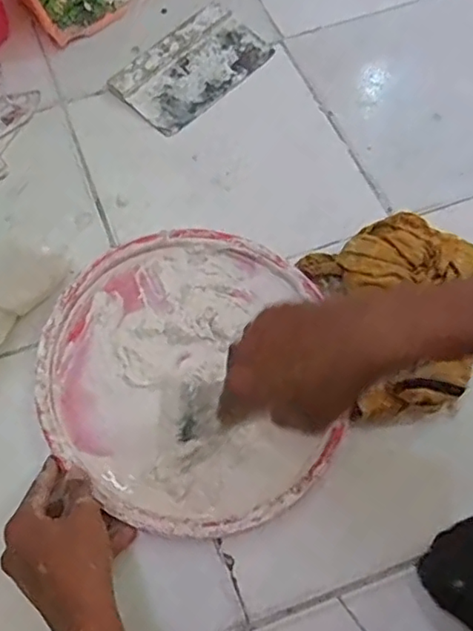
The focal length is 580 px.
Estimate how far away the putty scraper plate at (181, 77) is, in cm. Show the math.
Opposite edges: (136, 111), (245, 26)
Real size ≈ 17.6 cm
Size in the image = √((245 − 136)² + (111 − 26)²) = 138 px
Distance from the camera = focal length × real size / size in the image = 580 × 17.6 / 138 = 74.0 cm
